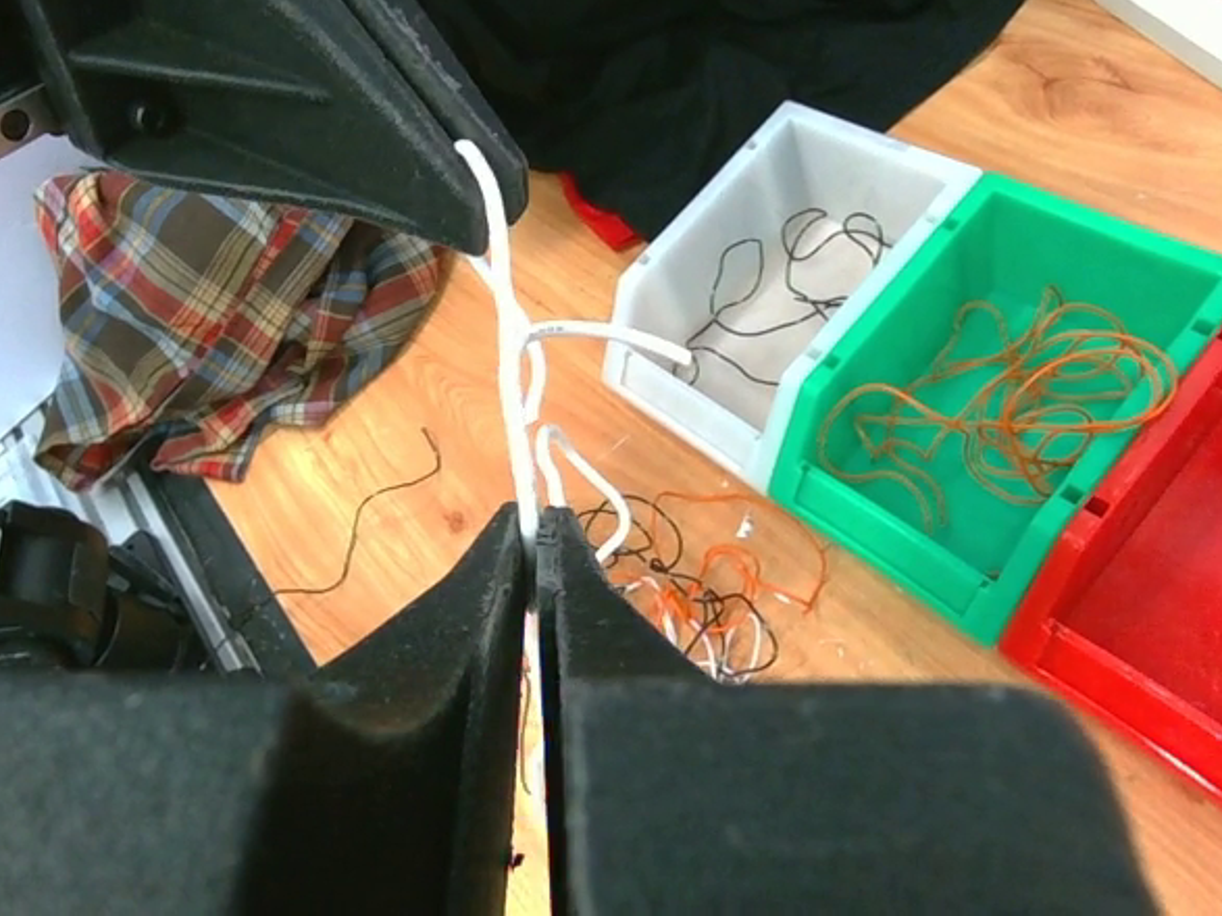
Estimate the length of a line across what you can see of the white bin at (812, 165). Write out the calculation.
Physical size ≈ 18.5 cm
Opposite edges: (665, 425), (866, 129)
Size in pixels = sqrt((866 - 665)^2 + (425 - 129)^2) = 358 px
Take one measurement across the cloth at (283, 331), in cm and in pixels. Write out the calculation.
Physical size ≈ 24.9 cm
Opposite edges: (65, 331), (415, 331)
Size in pixels = 415 - 65 = 350 px
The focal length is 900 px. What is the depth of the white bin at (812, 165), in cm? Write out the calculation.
Depth = focal length * physical size / size in pixels = 900 * 18.5 / 358 = 46.5 cm
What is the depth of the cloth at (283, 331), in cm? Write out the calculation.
Depth = focal length * physical size / size in pixels = 900 * 24.9 / 350 = 64.0 cm
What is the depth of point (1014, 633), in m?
0.35
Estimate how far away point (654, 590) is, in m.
0.47
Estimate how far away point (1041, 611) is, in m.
0.34
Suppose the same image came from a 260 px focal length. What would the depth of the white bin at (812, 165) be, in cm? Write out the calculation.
Depth = focal length * physical size / size in pixels = 260 * 18.5 / 358 = 13.4 cm
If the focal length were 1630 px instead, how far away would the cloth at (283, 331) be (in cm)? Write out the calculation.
Depth = focal length * physical size / size in pixels = 1630 * 24.9 / 350 = 116.0 cm
